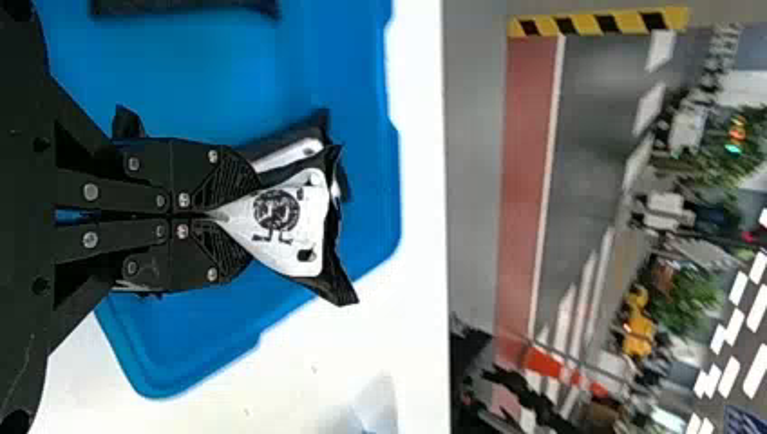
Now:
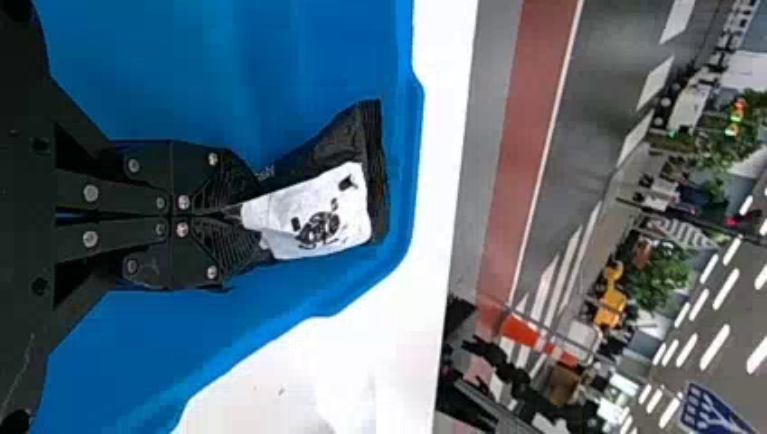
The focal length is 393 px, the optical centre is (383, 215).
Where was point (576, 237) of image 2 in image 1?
[590, 265]
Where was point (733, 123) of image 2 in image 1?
[733, 139]
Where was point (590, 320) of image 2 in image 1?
[619, 350]
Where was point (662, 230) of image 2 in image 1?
[682, 251]
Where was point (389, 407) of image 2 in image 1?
[405, 404]
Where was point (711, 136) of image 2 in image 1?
[715, 154]
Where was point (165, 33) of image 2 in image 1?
[237, 115]
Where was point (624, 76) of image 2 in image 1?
[616, 105]
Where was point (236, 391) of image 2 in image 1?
[279, 365]
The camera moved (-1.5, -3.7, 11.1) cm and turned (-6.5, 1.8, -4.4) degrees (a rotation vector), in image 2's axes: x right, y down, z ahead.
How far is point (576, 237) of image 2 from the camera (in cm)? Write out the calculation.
Same point in image 1: (590, 265)
Lens distortion: small
Corrected for the turn = (590, 265) rotated by (6.5, -1.8, 4.4) degrees = (570, 235)
Parallax in x = 570 - 576 = -6 px, too small to triangulate
Depth ≈ 562.1 cm
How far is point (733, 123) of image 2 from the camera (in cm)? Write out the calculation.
Same point in image 1: (733, 139)
Lens distortion: small
Corrected for the turn = (733, 139) rotated by (6.5, -1.8, 4.4) degrees = (726, 121)
Parallax in x = 726 - 733 = -7 px, too small to triangulate
Depth ≈ 742.5 cm
